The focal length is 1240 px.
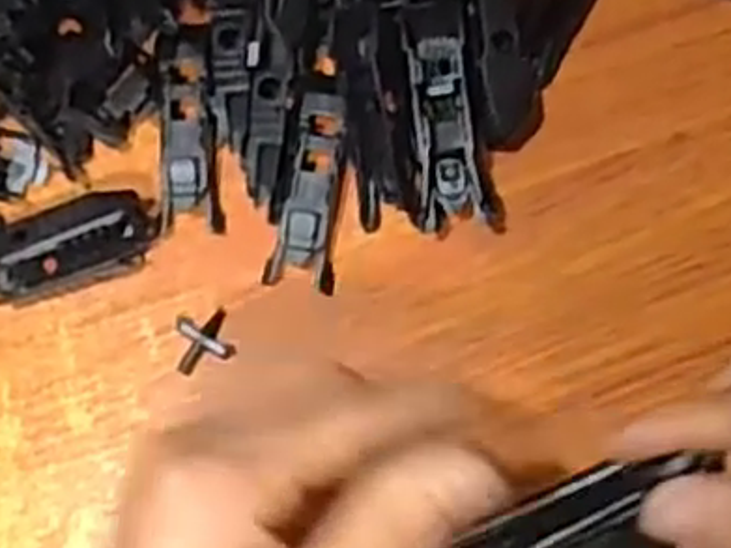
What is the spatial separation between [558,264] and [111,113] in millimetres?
146

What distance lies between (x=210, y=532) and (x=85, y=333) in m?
0.132

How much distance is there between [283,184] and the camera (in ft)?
1.248

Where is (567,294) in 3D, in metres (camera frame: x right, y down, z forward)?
(0.061, 0.006, 0.376)

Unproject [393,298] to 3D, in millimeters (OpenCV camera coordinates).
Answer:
(9, 7, 380)

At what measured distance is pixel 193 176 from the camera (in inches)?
15.04

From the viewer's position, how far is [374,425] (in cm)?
28.6

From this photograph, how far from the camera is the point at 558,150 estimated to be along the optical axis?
38.6 centimetres

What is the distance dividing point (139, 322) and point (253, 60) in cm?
8.7

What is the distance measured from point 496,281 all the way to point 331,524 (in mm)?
123

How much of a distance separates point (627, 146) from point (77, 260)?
0.573 feet

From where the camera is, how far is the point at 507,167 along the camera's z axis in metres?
0.387

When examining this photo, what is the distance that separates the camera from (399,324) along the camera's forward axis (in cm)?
37.9

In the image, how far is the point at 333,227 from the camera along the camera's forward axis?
1.264 ft

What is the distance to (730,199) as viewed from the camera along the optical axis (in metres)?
0.382

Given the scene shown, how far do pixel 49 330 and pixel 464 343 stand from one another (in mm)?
127

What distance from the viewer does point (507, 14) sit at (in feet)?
1.229

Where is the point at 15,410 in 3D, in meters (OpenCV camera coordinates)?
(-0.106, 0.041, 0.380)
